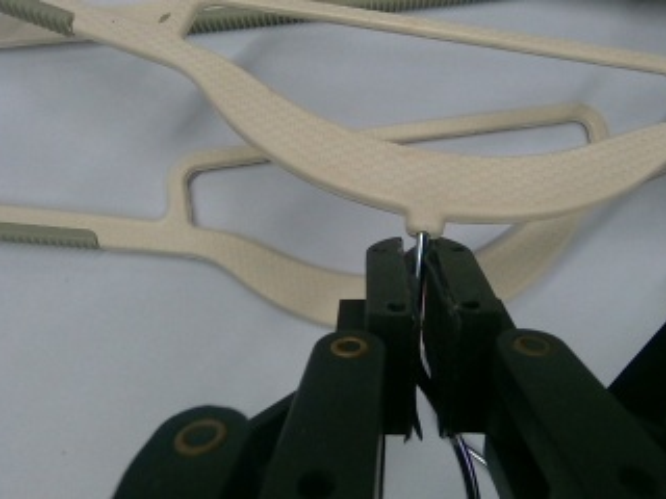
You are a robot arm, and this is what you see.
[INFO] depth of the point at <202, 100>: 161 mm
[INFO] measured depth of the point at <612, 329>: 145 mm
[INFO] distance from camera to the point at <642, 30>: 161 mm
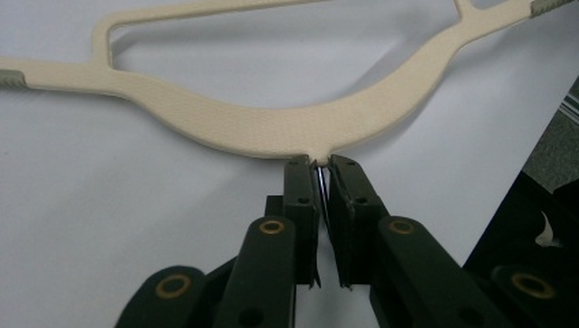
[INFO] depth of the point at <174, 179>: 108 mm
[INFO] measured depth of the point at <201, 33>: 131 mm
[INFO] distance from camera to the point at <62, 298>: 92 mm
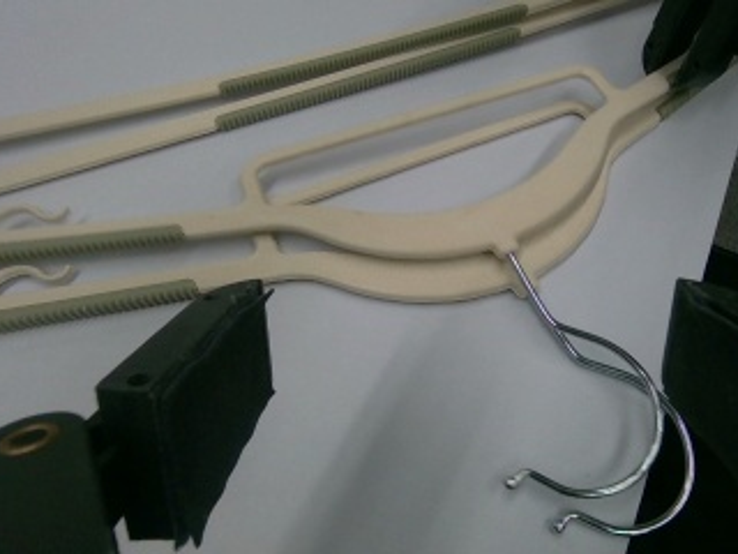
[INFO] depth of the point at <241, 527>: 136 mm
[INFO] measured depth of the point at <356, 423>: 149 mm
[INFO] distance from camera to the point at <471, 502>: 135 mm
